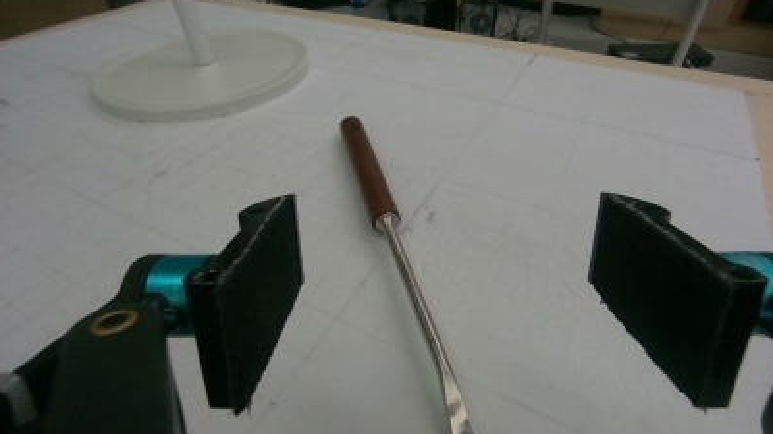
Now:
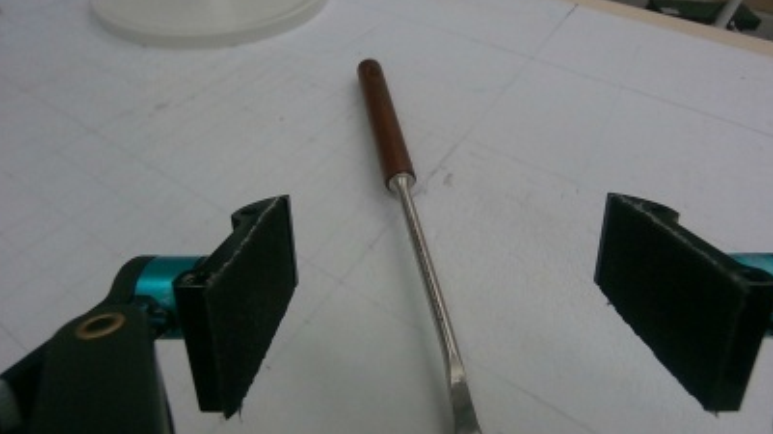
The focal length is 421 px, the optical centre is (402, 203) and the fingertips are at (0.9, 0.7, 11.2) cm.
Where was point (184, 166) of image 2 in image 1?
[183, 226]
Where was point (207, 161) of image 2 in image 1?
[205, 219]
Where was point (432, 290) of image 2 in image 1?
[422, 315]
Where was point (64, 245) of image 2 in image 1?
[72, 308]
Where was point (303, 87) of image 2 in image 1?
[291, 147]
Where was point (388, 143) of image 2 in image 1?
[372, 188]
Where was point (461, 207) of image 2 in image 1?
[445, 240]
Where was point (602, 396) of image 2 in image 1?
[592, 401]
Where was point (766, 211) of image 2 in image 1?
[726, 219]
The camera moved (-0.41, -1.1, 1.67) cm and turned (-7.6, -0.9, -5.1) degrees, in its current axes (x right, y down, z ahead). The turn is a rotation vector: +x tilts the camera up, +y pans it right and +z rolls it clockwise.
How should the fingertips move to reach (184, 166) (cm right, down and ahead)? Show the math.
Match in image 1: (183, 226)
Lens distortion: small
With the camera's turn undone = (183, 226) rotated by (7.6, 0.9, 5.1) degrees = (192, 151)
Disparity in y = 151 - 166 = -15 px
Pixels from centre = 151 - 203 = -52 px
Depth = (focal length * move down - pixels from centre * move ahead) / disparity = (421 * (-1.1) - (-52) * 1.67) / (-15) = (-463.1 - (-86.84)) / (-15) = -376.26 / (-15) = 25.1 cm
Right of the camera = (x - centre x) * depth / focal length = (184 - 402) * 25.1 / 421 = -13.0 cm
Down from the camera = (y - centre y) * depth / focal length = (166 - 203) * 25.1 / 421 = -2.2 cm
Offset = (right, down, depth) - fingertips = (-13.0, -2.2, 25.1) - (0.9, 0.7, 11.2) = (-13.9, -2.9, 13.9) cm
Between the fingers? no
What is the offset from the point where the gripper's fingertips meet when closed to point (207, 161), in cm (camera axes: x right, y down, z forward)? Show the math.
Match in image 1: (205, 219)
Lens distortion: small
With the camera's turn undone = (205, 219) rotated by (7.6, 0.9, 5.1) degrees = (214, 146)
Disparity in y = 146 - 161 = -15 px
Pixels from centre = 146 - 203 = -57 px
Depth = (focal length * move down - pixels from centre * move ahead) / disparity = (421 * (-1.1) - (-57) * 1.67) / (-15) = (-463.1 - (-95.19)) / (-15) = -367.91 / (-15) = 24.5 cm
Right of the camera = (x - centre x) * depth / focal length = (207 - 402) * 24.5 / 421 = -11.3 cm
Down from the camera = (y - centre y) * depth / focal length = (161 - 203) * 24.5 / 421 = -2.4 cm
Offset = (right, down, depth) - fingertips = (-11.3, -2.4, 24.5) - (0.9, 0.7, 11.2) = (-12.2, -3.1, 13.3) cm
Between the fingers? no
